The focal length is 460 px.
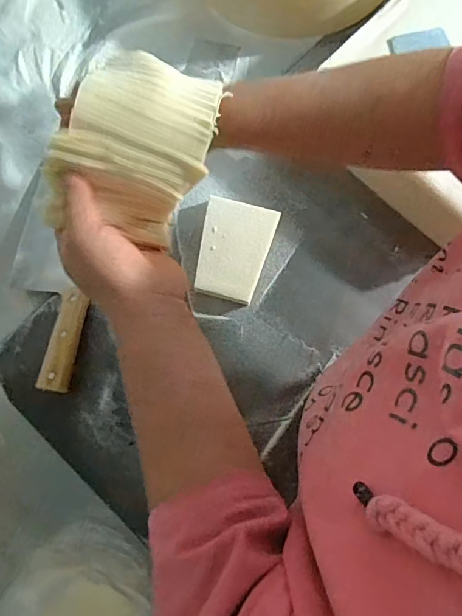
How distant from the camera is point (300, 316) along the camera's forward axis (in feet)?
1.747

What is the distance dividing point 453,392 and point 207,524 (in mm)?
161

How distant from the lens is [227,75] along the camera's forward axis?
1.961 ft

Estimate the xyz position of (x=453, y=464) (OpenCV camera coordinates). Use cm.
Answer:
(10.2, 7.0, 20.9)

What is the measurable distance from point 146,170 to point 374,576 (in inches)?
10.56

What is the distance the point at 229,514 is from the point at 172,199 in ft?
0.698

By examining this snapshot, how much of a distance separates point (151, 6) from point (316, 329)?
1.590 ft

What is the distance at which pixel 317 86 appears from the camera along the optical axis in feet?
1.067

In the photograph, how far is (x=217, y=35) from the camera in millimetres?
595

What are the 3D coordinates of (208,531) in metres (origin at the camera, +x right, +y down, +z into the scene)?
(-0.012, 0.130, 0.277)

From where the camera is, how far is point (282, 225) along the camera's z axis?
0.545 meters

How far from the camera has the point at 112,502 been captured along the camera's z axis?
1.661 ft

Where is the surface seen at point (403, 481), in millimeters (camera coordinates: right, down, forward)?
(85, 83, 224)

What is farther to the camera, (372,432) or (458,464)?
(372,432)

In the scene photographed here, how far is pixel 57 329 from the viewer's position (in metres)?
0.512

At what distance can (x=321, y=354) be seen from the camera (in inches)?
20.54

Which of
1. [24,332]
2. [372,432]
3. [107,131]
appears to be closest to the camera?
[372,432]

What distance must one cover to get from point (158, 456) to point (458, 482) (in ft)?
0.560

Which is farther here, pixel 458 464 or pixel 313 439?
pixel 313 439

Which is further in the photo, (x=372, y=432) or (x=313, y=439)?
(x=313, y=439)

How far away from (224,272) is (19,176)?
0.957ft

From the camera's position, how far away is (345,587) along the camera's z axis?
202 millimetres

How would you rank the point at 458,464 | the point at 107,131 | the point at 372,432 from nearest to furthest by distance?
the point at 458,464 < the point at 372,432 < the point at 107,131
